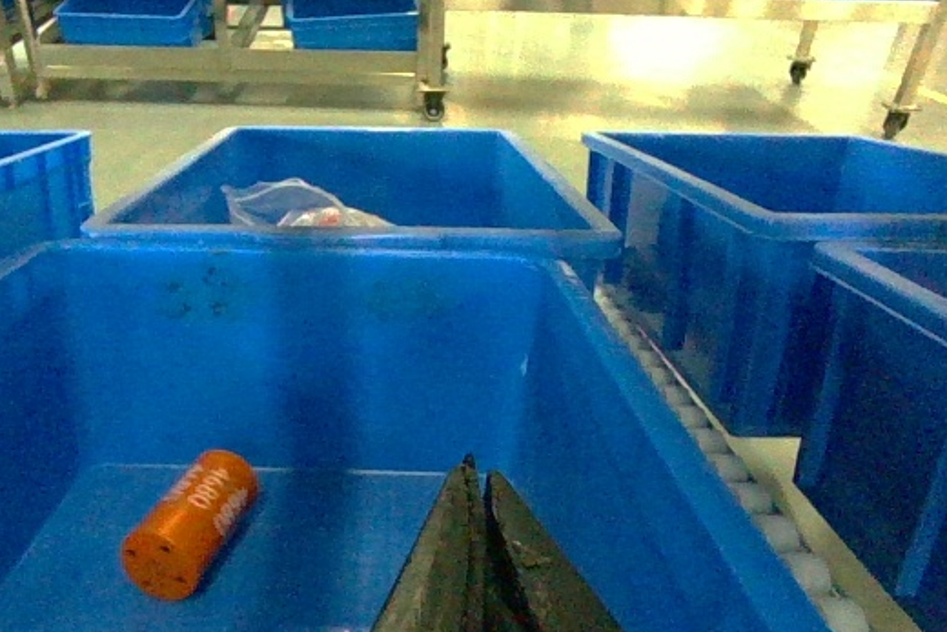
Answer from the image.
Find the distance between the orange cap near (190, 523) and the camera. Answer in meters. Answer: ~0.396m
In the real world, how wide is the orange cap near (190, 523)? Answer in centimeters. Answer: ~4.3cm
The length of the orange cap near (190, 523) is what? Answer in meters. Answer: ~0.093m
